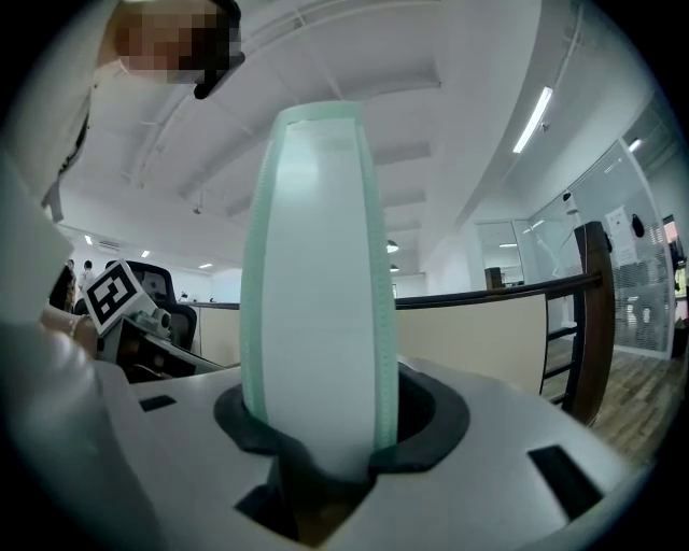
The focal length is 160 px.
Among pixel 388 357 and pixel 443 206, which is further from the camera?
pixel 443 206

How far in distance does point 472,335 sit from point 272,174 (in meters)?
0.60

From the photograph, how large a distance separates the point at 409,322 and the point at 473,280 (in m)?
2.71

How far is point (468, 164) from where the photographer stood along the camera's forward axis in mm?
1388

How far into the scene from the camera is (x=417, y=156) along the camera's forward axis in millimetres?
2621

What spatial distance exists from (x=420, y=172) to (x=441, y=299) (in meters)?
3.57

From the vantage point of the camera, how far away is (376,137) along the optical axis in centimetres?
232.3

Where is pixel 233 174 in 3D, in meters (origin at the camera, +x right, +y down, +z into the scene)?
(-2.202, -1.986, 2.617)

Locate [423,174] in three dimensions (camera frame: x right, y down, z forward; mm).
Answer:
(1746, -2129, 2988)

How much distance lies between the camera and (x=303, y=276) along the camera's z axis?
0.201ft

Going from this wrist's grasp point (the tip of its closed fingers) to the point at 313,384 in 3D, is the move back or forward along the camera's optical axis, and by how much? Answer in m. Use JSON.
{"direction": "back", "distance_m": 0.054}

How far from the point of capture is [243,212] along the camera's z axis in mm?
3845

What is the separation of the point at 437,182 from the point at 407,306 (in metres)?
3.13

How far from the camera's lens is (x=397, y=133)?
2227 millimetres

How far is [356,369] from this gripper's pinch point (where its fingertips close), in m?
0.06

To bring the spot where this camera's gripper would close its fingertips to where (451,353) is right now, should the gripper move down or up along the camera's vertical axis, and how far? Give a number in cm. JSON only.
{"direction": "down", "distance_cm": 19.4}

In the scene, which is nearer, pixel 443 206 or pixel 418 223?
pixel 443 206

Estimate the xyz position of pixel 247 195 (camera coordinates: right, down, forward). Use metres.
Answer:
(-2.249, -1.842, 3.302)

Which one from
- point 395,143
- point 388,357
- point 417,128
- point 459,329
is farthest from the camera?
point 395,143

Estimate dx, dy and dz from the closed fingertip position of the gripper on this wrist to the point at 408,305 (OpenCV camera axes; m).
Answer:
(0.230, 0.054, 0.416)

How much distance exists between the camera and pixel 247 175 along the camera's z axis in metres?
2.74

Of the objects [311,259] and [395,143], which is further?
[395,143]

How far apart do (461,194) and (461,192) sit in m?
0.03

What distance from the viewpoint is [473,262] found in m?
2.38

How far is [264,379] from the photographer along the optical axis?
0.05 m

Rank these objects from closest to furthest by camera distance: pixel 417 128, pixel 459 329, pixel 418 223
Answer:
pixel 459 329 → pixel 417 128 → pixel 418 223

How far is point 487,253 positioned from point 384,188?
8.404 feet
